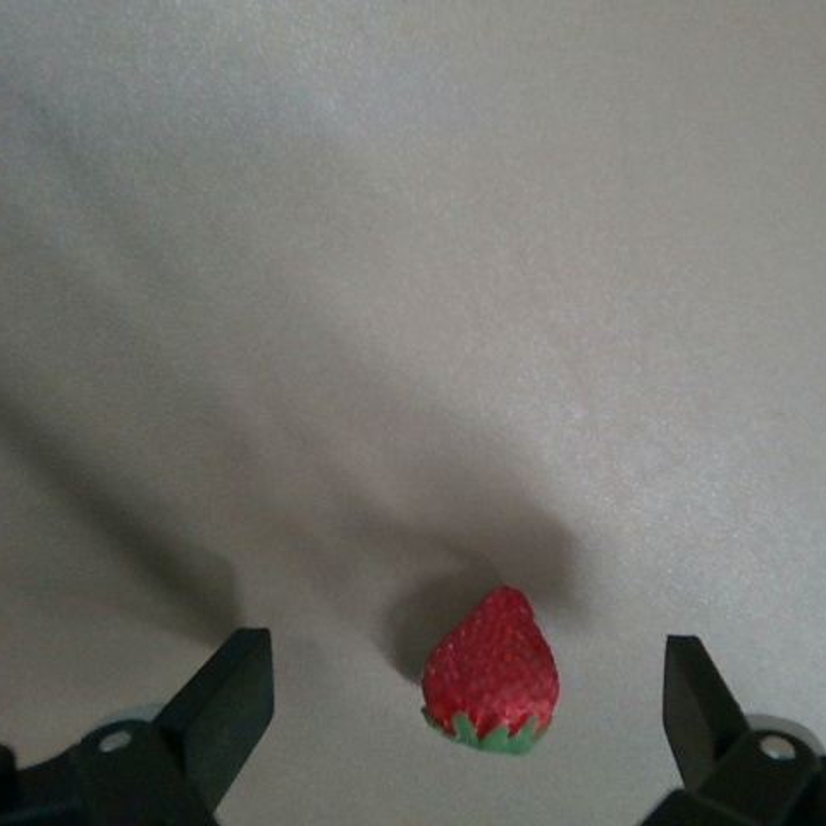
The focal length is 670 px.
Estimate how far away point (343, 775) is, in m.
0.168
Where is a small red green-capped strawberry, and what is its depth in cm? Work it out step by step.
Location: (491, 673)
Edges: (446, 734), (543, 636)
Size in pixels = √((543 − 446)² + (734 − 636)²) = 138 px
True size ≈ 3.0 cm
Distance = focal length × true size / size in pixels = 670 × 3.0 / 138 = 14.6 cm
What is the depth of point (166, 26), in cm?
13.6
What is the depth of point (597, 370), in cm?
16.4
